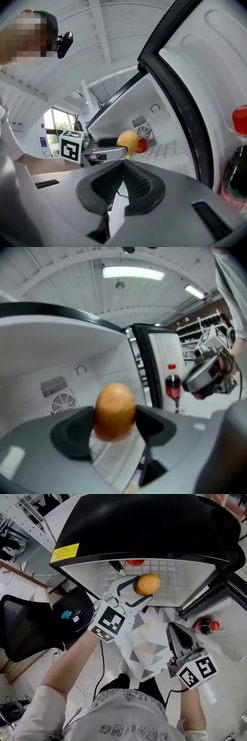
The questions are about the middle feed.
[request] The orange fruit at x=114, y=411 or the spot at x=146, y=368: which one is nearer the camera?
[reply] the orange fruit at x=114, y=411
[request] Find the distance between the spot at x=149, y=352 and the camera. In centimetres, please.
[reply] 21.9 centimetres
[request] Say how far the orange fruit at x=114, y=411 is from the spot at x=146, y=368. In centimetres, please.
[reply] 18.5 centimetres
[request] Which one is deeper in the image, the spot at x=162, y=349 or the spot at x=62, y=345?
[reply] the spot at x=162, y=349
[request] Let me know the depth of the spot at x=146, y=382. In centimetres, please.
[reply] 24.6 centimetres
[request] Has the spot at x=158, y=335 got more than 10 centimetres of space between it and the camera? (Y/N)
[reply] Y
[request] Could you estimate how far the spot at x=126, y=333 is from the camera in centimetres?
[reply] 22.1 centimetres
